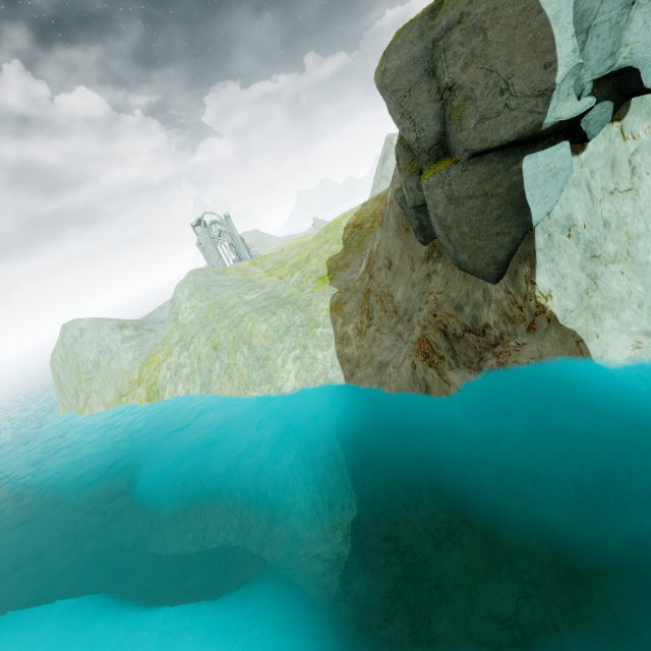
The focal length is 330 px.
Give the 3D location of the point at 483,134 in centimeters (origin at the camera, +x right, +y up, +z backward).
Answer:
(554, 667, -1139)

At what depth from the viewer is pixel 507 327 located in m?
14.0

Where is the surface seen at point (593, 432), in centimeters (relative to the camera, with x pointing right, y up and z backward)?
(920, -368, -1117)

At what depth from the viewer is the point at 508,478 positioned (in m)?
12.2

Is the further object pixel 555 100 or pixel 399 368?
pixel 399 368

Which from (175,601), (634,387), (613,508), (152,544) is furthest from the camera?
(152,544)

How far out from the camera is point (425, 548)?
44.3 ft

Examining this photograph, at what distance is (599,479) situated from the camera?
35.2ft

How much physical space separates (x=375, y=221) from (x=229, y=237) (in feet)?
148

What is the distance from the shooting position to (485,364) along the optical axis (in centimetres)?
1394

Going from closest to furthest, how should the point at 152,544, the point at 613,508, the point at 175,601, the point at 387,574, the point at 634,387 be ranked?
the point at 613,508 → the point at 634,387 → the point at 387,574 → the point at 175,601 → the point at 152,544

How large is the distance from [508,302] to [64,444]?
43961mm

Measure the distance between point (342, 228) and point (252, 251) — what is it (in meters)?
41.0

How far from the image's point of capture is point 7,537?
31141mm

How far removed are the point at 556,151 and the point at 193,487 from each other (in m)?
25.5

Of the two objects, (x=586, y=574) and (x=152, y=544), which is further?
(x=152, y=544)

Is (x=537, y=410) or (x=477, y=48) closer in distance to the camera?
(x=477, y=48)

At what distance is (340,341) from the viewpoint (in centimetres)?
1936

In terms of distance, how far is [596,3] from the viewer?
9.21 metres

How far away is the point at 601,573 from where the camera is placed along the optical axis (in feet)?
32.9

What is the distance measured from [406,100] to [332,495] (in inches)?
696

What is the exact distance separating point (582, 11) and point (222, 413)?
24679 mm

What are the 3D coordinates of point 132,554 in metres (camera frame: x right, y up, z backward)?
(-14.10, -16.78, -23.81)
